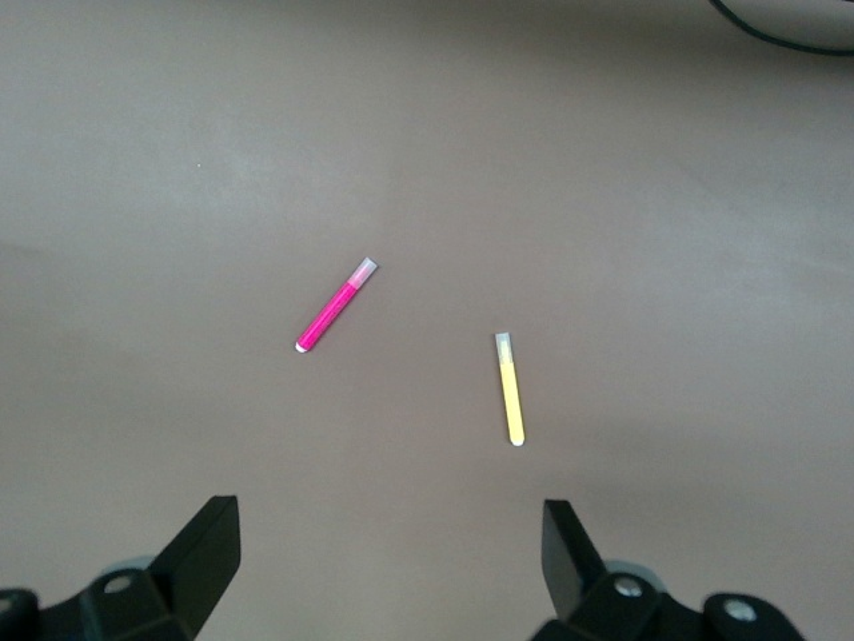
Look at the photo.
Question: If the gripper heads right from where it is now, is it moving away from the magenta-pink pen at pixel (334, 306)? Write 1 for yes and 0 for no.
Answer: 1

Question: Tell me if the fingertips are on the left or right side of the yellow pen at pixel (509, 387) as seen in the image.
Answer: left

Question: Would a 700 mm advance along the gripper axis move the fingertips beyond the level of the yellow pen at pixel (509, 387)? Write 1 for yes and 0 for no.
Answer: 1

